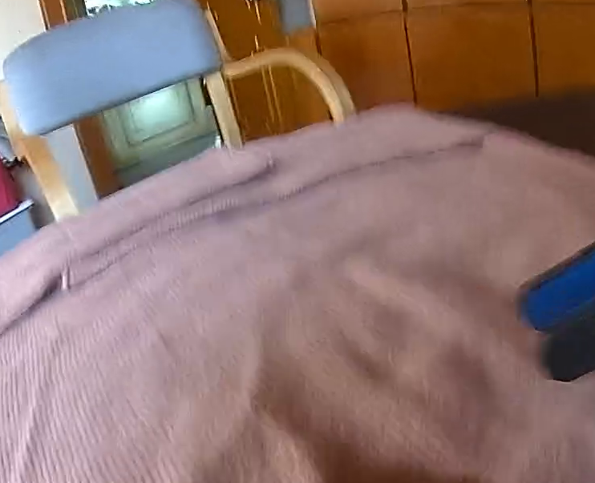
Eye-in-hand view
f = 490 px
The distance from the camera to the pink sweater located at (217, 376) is 19.2 cm.
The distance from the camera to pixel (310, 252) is 27.2 cm.
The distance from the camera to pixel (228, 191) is 38.3 cm.
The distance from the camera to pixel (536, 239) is 24.1 cm.
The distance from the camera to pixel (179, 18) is 105.6 cm.
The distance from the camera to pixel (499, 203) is 28.7 cm.
